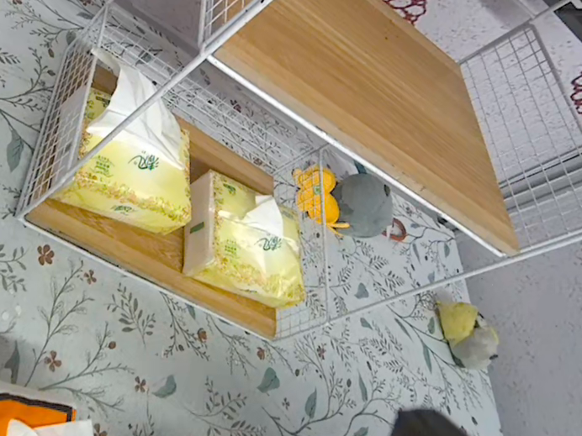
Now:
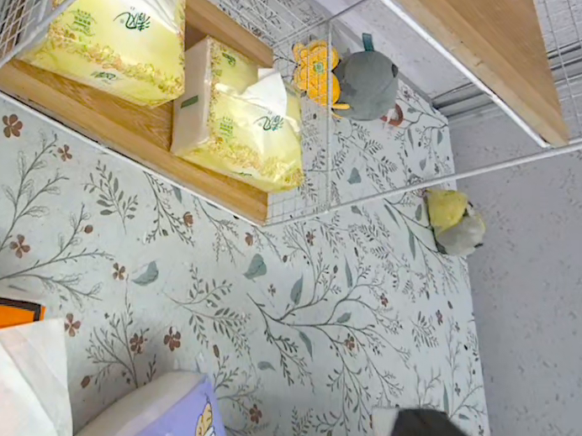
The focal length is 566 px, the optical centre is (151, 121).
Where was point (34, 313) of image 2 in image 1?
[67, 415]
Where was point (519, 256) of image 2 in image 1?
[540, 368]
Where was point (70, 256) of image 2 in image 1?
[96, 370]
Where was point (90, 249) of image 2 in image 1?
[114, 364]
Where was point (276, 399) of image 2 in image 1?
out of view
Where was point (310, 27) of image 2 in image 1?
[307, 154]
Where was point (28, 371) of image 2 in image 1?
out of view
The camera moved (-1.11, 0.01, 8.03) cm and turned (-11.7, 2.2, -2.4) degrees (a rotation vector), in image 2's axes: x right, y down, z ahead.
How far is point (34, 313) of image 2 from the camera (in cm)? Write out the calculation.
Match in image 1: (67, 415)
Lens distortion: small, but non-square pixels can throw off triangulation
Depth ≈ 29.2 cm
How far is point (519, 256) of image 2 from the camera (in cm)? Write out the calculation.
Match in image 1: (540, 368)
Lens distortion: small, but non-square pixels can throw off triangulation
Depth ≈ 83.0 cm
